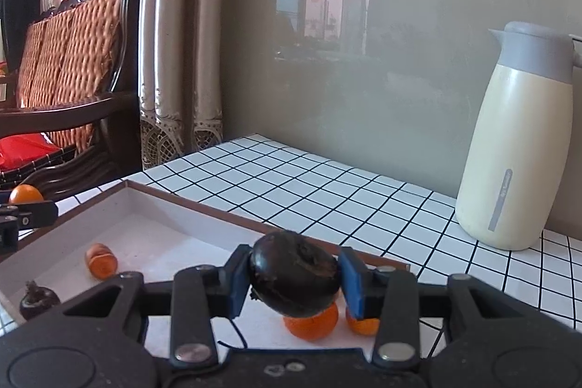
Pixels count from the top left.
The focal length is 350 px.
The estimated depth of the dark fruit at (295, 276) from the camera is 4.6 inches.
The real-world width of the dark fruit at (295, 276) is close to 1.4 inches.
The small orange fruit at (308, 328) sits 9.5 inches from the camera.
